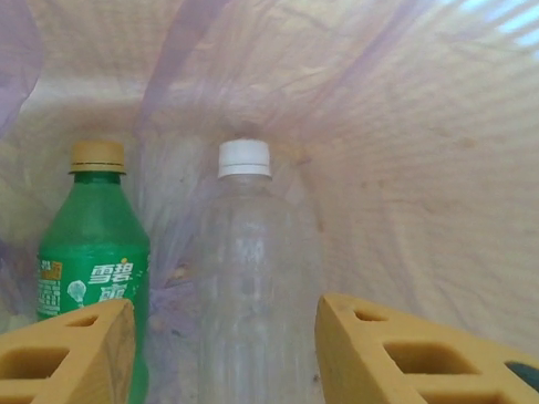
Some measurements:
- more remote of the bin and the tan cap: tan cap
